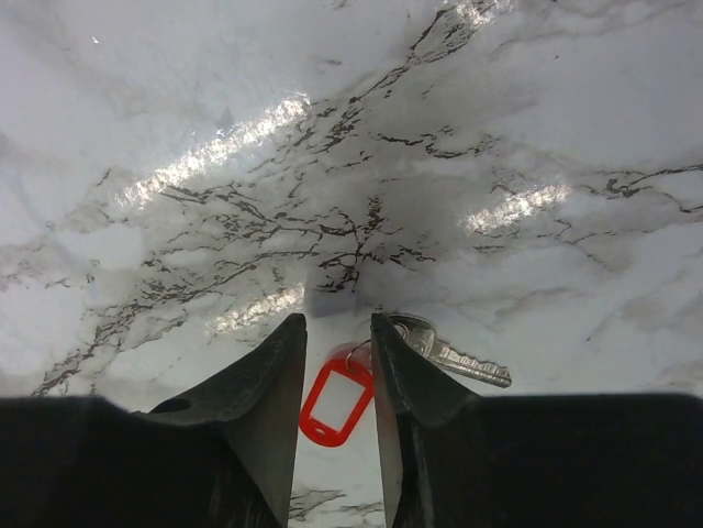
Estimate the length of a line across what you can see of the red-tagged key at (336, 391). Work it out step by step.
Physical size ≈ 2.3 cm
Opposite edges: (316, 379), (365, 409)
Size in the image = √((365 − 316)² + (409 − 379)²) = 57 px
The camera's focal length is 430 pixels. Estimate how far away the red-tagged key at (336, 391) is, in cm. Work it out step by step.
Depth = focal length × physical size ÷ size in the image = 430 × 2.3 ÷ 57 = 17.4 cm
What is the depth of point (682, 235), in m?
0.13
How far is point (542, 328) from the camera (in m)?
0.15
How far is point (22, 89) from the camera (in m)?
0.14
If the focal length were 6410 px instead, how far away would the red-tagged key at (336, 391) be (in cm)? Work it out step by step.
Depth = focal length × physical size ÷ size in the image = 6410 × 2.3 ÷ 57 = 258.6 cm
